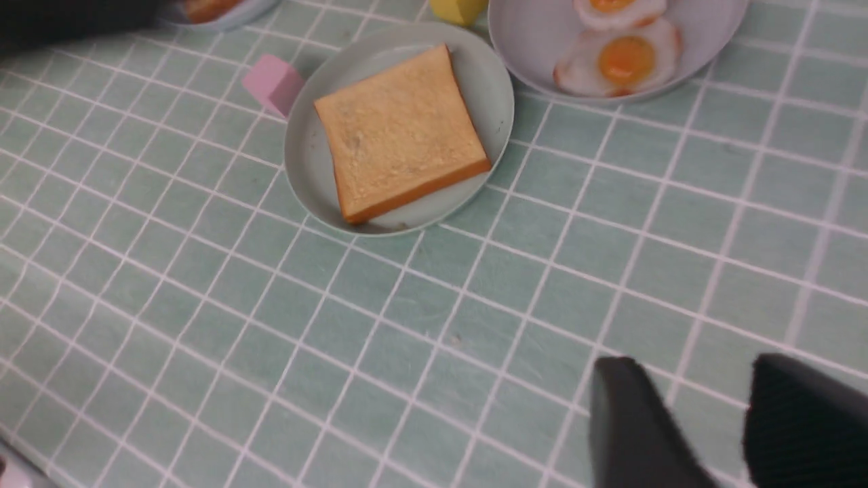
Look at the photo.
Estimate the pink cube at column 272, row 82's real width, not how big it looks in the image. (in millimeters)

44

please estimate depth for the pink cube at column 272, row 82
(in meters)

0.510

